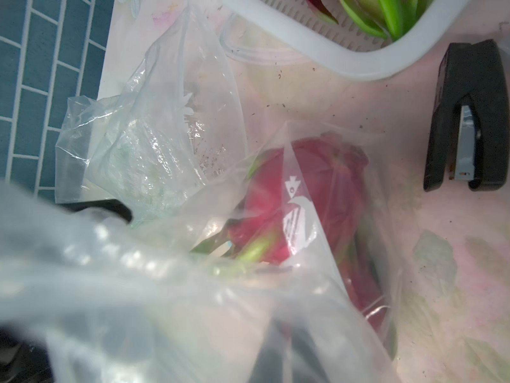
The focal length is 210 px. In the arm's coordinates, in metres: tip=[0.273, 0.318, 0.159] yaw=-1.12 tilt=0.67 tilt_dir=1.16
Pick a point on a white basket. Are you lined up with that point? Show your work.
White basket: at (354, 53)
Where the gripper would land, going straight down: (346, 255)
Gap right in the image: about 0.024 m
Gap up in the image: about 0.128 m
Image right, in the arm's axes = (cos(yaw), sin(yaw)) = (cos(-1.12), sin(-1.12)) = (0.436, -0.900)
Image up, in the arm's axes = (-sin(yaw), cos(yaw)) = (0.900, 0.436)
Move = gap right * image right + gap up * image up = 0.024 * (0.436, -0.900) + 0.128 * (0.900, 0.436) = (0.126, 0.034) m
New position = tip + move = (0.273, 0.318) + (0.126, 0.034) = (0.399, 0.352) m
Length of the move = sqrt(0.126^2 + 0.034^2) = 0.131 m
Lined up (within 0.02 m)? 0.131 >= 0.02, so no
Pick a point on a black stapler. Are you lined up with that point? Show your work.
Black stapler: at (471, 117)
Where the gripper would land, going straight down: (346, 255)
Gap right in the image: about 0.095 m
Gap up in the image: about 0.109 m
Image right, in the arm's axes = (cos(yaw), sin(yaw)) = (cos(-1.12), sin(-1.12)) = (0.436, -0.900)
Image up, in the arm's axes = (-sin(yaw), cos(yaw)) = (0.900, 0.436)
Move = gap right * image right + gap up * image up = 0.095 * (0.436, -0.900) + 0.109 * (0.900, 0.436) = (0.140, -0.038) m
New position = tip + move = (0.273, 0.318) + (0.140, -0.038) = (0.413, 0.280) m
Length of the move = sqrt(0.140^2 + (-0.038)^2) = 0.145 m
Lined up (within 0.02 m)? 0.145 >= 0.02, so no
